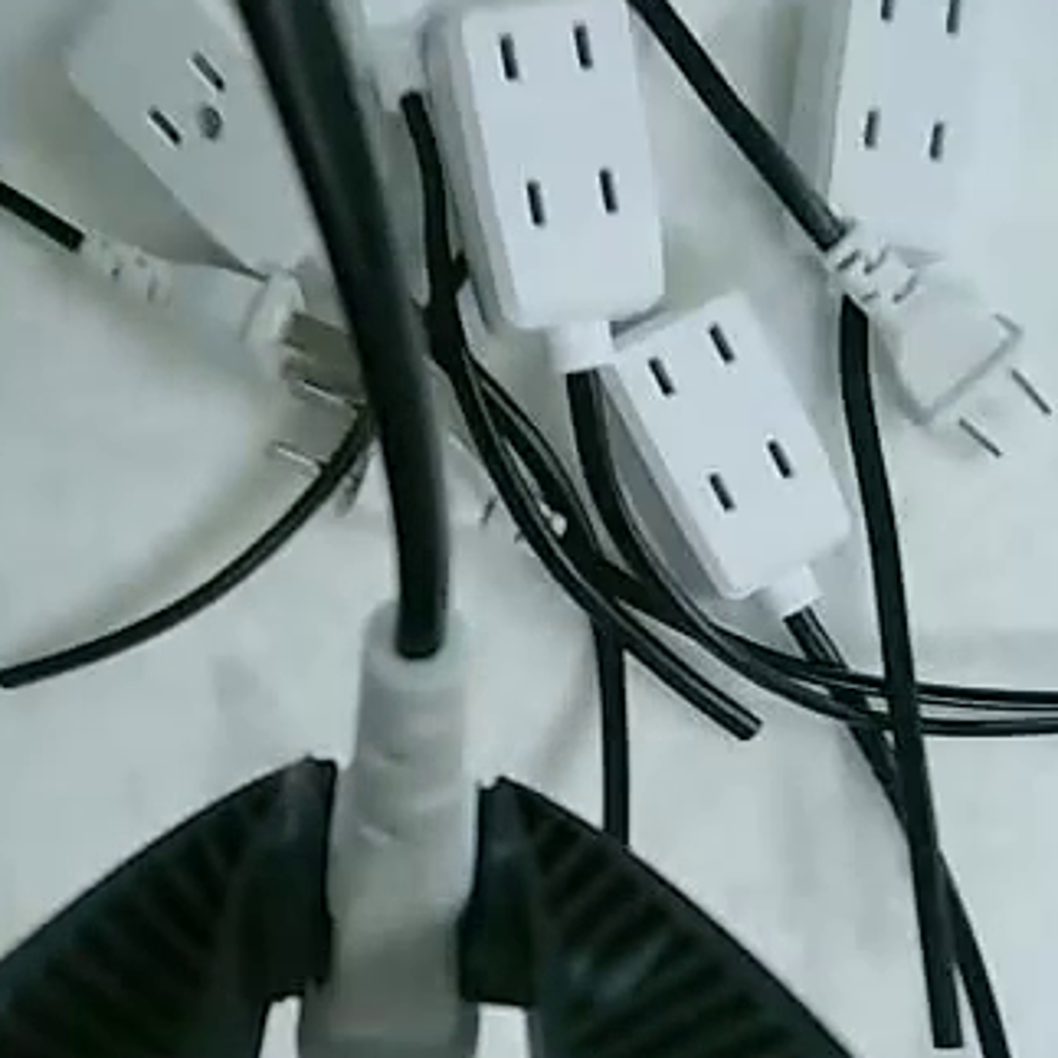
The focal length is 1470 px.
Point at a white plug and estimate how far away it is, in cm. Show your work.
Location: (535, 80)
Endpoints: (521, 0), (582, 365)
Apparent span = √((582 − 521)² + (365 − 0)²) = 370 px
Real span ≈ 6.0 cm
Depth = focal length × real span / apparent span = 1470 × 6.0 / 370 = 23.8 cm
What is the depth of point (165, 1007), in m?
0.102
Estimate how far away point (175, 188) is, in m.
0.239
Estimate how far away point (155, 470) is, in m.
0.255
